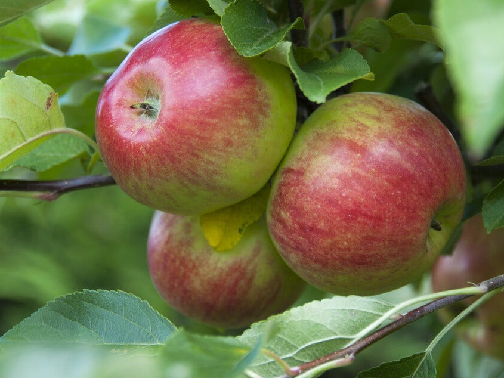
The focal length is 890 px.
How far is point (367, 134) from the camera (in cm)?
33.8
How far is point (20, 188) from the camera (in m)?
0.388
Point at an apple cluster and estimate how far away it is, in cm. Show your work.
Position in the image: (249, 143)
Endpoints: (96, 116), (447, 238)
Apparent span = √((447 − 96)² + (238 − 116)²) = 372 px
Physical span ≈ 14.3 cm
Depth = focal length × physical span ÷ apparent span = 890 × 14.3 ÷ 372 = 34.2 cm
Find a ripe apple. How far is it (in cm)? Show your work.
Position in the image: (194, 120)
Endpoints: (98, 140), (295, 99)
Apparent span = √((295 − 98)² + (140 − 99)²) = 201 px
Physical span ≈ 7.6 cm
Depth = focal length × physical span ÷ apparent span = 890 × 7.6 ÷ 201 = 33.7 cm
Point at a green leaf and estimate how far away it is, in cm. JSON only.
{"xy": [92, 322], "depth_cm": 34.2}
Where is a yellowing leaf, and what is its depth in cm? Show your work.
Position in the image: (233, 220)
Endpoints: (207, 239), (268, 194)
Apparent span = √((268 − 207)² + (239 − 194)²) = 76 px
Physical span ≈ 3.2 cm
Depth = focal length × physical span ÷ apparent span = 890 × 3.2 ÷ 76 = 37.5 cm
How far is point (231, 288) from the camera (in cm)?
39.4
